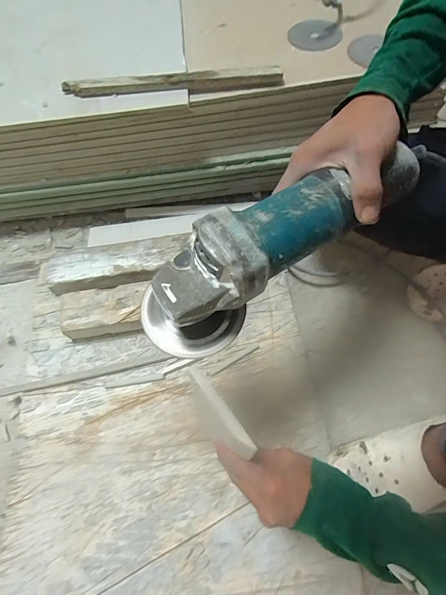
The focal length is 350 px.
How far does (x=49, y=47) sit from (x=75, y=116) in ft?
0.749

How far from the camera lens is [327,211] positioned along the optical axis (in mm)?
288

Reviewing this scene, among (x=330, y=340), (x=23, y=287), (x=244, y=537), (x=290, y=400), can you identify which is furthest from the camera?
(x=23, y=287)

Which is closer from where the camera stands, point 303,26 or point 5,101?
point 5,101

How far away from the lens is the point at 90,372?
0.601 meters

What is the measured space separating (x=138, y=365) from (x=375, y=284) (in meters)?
0.476

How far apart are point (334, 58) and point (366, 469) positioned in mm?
668

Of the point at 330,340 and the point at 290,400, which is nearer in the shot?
the point at 290,400

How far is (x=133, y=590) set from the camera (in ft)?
1.534

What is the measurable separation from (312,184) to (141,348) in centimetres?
43.2

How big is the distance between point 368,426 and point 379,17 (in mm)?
746

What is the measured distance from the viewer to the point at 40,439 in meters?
0.553

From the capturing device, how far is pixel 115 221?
81.2 centimetres

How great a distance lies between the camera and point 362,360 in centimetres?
63.2

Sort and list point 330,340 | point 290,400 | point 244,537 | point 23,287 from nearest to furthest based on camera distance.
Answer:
point 244,537, point 290,400, point 330,340, point 23,287

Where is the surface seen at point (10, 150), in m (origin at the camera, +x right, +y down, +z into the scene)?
(-0.376, -0.259, 0.618)

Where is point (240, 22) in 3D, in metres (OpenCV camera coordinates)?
(0.035, -0.536, 0.682)

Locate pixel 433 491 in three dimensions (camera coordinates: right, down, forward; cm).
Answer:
(29.3, 27.0, 48.7)

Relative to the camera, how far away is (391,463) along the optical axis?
19.53 inches

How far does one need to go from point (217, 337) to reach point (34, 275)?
0.583 meters

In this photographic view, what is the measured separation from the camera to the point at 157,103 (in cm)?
57.3

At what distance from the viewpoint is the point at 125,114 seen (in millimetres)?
579

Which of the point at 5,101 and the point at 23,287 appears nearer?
the point at 5,101
